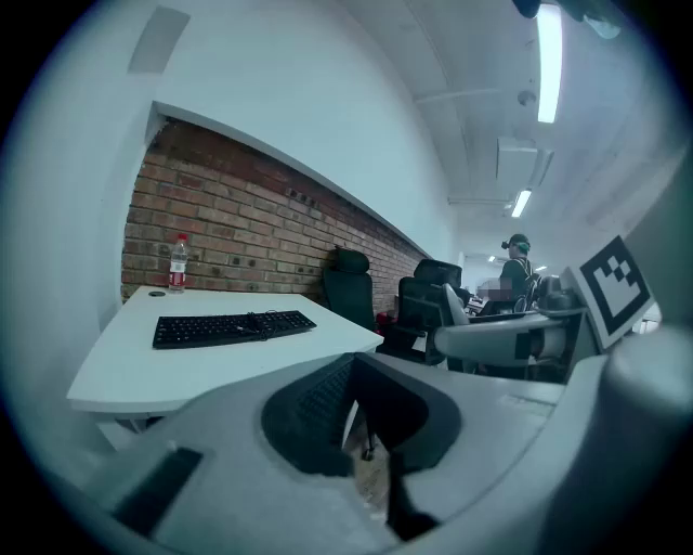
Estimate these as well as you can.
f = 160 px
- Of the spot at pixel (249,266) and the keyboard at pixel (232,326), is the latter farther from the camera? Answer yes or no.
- no
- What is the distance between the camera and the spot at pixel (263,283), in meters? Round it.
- 0.80 meters
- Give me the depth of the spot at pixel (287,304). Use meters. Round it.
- 0.74 meters
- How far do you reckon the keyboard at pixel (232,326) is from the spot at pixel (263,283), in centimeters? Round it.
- 47 centimeters
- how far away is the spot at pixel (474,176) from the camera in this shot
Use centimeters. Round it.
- 225 centimeters
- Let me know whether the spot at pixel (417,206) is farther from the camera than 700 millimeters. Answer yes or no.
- yes
